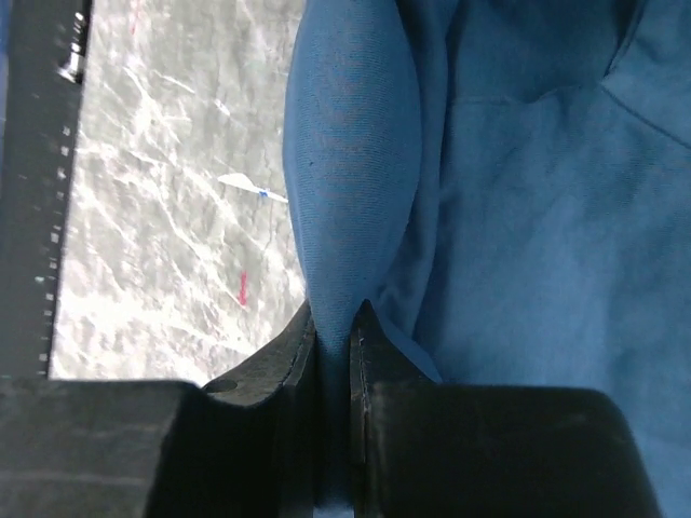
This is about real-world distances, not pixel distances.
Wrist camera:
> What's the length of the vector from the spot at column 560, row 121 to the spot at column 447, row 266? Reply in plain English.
Around 6.2 cm, point to point.
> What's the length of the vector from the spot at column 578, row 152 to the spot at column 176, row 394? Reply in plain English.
Around 14.3 cm, point to point.
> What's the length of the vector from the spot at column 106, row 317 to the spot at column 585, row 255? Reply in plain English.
Around 24.6 cm, point to point.
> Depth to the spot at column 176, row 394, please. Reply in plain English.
Somewhere near 3.4 cm.
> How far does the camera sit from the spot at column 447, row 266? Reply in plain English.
Around 15.9 cm.
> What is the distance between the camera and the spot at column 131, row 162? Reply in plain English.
I'd say 22.3 cm.
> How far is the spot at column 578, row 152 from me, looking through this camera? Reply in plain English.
It's about 13.8 cm away.
